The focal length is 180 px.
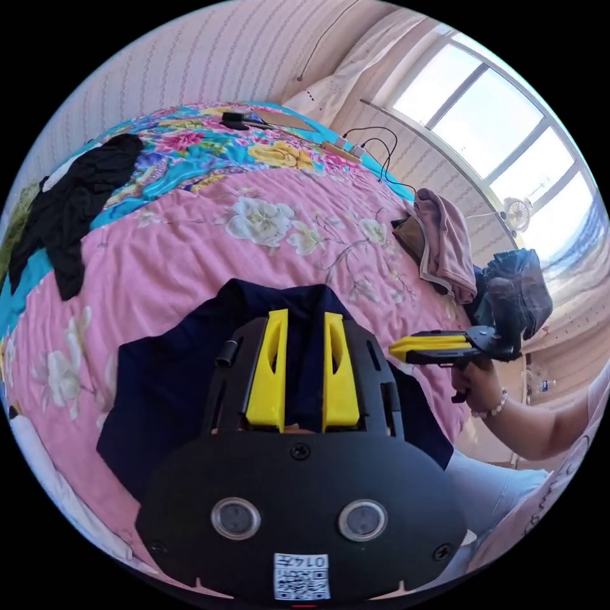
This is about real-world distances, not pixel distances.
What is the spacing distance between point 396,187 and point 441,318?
616 mm

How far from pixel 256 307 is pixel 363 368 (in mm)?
158

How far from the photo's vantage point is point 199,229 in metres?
0.221

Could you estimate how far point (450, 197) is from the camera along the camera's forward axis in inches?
34.95

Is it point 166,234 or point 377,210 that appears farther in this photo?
point 377,210

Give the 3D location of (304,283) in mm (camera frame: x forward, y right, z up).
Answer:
(269, -4, 43)

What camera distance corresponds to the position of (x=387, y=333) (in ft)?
0.987

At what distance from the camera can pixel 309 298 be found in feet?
0.779

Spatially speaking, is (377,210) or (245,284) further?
(377,210)

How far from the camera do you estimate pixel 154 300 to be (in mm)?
171

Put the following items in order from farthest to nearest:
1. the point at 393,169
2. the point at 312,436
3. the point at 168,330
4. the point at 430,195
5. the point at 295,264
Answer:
the point at 393,169, the point at 430,195, the point at 295,264, the point at 168,330, the point at 312,436

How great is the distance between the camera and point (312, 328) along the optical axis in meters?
0.234

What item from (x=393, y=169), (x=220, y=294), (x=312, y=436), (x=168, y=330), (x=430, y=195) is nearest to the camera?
(x=312, y=436)

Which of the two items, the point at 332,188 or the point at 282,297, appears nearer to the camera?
the point at 282,297

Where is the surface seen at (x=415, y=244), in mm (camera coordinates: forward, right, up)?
(425, 305, 185)

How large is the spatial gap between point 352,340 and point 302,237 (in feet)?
0.799

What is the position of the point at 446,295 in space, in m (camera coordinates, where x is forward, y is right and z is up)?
(0.440, 0.420, 0.049)

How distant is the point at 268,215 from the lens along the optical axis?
0.279 meters

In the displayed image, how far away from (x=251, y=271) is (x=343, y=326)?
178mm

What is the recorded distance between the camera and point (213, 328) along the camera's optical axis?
0.193 metres

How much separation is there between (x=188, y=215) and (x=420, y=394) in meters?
0.499

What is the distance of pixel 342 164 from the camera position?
0.554 m

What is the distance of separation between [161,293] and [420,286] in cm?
52.4
